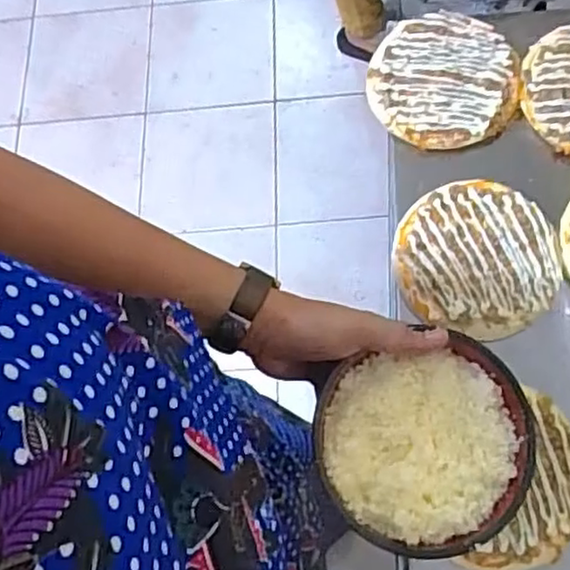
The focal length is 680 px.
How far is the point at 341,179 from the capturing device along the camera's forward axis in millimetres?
1491

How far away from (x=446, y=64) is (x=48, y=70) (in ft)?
4.76

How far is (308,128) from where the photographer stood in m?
1.57

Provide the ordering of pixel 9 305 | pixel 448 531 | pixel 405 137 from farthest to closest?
pixel 405 137 > pixel 448 531 > pixel 9 305

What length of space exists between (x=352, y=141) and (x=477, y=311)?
0.97 m

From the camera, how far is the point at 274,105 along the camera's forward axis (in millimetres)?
1613

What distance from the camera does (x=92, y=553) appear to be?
205 mm

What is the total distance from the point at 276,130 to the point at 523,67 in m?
0.97

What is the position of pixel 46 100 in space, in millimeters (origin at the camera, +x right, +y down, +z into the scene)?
(-607, -477, 1802)

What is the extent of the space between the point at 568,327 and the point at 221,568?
1.397 ft

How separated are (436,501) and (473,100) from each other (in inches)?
15.61

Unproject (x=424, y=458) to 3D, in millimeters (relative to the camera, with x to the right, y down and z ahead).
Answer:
(93, 114, 449)

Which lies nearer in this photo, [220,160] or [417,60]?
[417,60]

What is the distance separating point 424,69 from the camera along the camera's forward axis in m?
0.67

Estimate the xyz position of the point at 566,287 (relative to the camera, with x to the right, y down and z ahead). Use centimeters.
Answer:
(25.8, 0.2, 60.3)

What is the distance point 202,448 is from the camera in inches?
11.96

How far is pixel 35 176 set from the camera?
0.42 meters

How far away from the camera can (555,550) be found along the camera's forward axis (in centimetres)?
53.9

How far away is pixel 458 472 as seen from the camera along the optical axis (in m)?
0.45

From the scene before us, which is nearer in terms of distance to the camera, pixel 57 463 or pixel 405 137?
pixel 57 463

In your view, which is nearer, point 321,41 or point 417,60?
point 417,60

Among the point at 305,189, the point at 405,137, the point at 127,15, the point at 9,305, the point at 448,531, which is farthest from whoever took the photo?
the point at 127,15

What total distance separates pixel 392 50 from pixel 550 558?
49.7cm
